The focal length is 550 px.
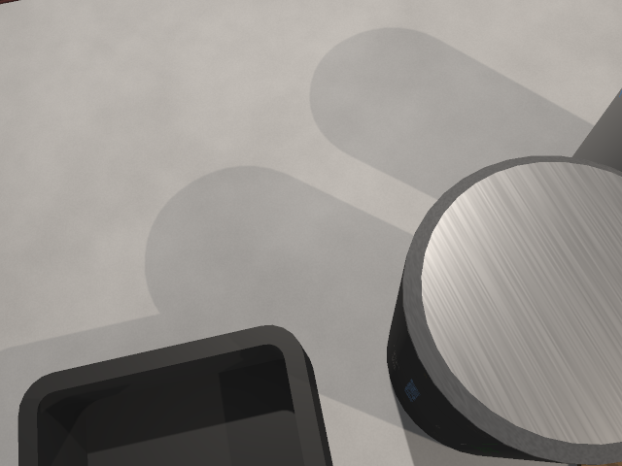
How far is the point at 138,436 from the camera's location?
0.227 meters

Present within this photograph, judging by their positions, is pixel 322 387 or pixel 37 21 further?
pixel 37 21

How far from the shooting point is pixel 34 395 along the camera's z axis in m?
0.199

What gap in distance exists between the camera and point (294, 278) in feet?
0.815

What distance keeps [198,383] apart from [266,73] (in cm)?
15.9

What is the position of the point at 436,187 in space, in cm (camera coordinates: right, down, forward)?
(5.9, -2.1, 25.8)

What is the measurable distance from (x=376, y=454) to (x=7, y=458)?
6.04 inches

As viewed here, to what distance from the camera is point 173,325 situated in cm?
24.6

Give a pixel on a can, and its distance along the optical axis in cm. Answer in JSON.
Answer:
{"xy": [516, 314], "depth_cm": 12.6}

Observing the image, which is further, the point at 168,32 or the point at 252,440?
the point at 168,32

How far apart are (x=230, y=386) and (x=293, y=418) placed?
0.097 feet

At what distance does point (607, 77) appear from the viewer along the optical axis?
271 mm

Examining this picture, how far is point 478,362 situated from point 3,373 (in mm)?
214

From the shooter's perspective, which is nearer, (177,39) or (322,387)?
(322,387)

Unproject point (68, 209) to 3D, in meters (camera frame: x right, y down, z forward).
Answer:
(-0.119, -0.012, 0.271)

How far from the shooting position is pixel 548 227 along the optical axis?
0.132 metres

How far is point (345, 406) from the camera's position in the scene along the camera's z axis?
0.227 meters

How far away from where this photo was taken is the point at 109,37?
30.8cm
